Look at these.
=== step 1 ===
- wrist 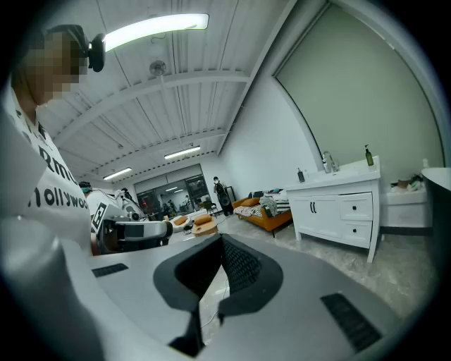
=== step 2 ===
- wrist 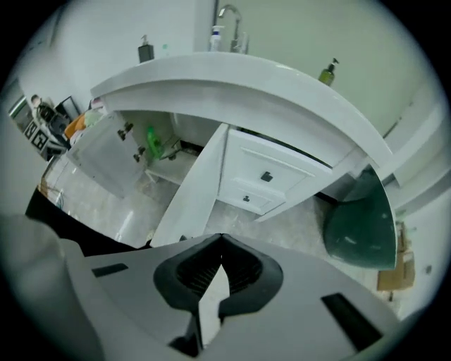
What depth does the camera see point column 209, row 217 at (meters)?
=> 0.76 m.
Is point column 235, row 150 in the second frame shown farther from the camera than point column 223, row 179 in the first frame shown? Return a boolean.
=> False
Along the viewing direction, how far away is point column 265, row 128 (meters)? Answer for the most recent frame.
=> 0.22 m.
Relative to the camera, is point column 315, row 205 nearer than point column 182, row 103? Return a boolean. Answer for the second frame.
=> False
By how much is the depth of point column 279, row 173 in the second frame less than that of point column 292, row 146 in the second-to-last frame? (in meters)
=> 1.14 m.
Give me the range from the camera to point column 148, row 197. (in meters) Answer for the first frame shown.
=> 4.19 m.
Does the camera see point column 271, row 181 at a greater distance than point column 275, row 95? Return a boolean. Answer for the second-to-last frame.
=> True
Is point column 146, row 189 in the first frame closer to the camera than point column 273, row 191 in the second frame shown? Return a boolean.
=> False
